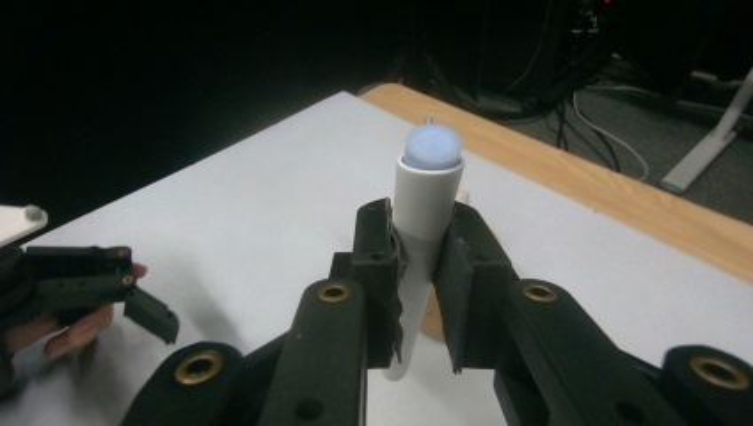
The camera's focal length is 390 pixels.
What's the pale blue cap's width (cm)? Return JSON.
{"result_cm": 1.1}
Give the depth of the pale blue cap relative to the camera. Give it in cm. Return JSON.
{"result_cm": 8.0}
